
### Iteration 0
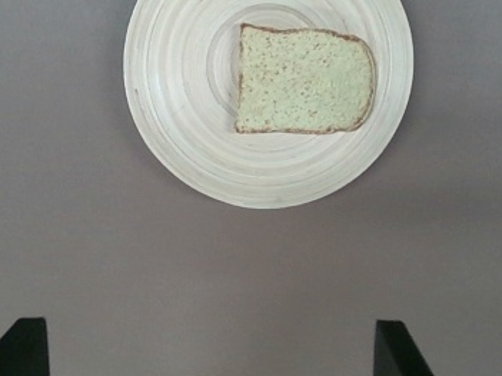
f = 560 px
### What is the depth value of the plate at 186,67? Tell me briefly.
The camera is 60.0cm from the plate at 186,67.


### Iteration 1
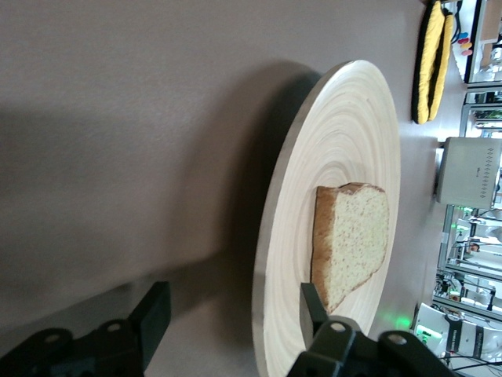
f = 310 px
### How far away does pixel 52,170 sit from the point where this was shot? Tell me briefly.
The camera is 11.7cm from pixel 52,170.

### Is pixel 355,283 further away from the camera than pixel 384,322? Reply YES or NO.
NO

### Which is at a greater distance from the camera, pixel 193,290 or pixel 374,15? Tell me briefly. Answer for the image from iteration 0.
That would be pixel 193,290.

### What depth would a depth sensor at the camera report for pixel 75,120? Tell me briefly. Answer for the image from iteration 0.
Depth: 63.3cm.

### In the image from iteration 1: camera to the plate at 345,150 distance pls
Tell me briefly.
30.5cm from the camera.

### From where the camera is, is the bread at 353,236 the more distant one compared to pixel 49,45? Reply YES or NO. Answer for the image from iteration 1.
YES

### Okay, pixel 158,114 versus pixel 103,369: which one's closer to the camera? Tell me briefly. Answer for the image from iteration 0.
Pixel 158,114 is nearer the lens.

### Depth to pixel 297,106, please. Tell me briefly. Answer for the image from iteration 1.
I'd estimate 26.0cm.

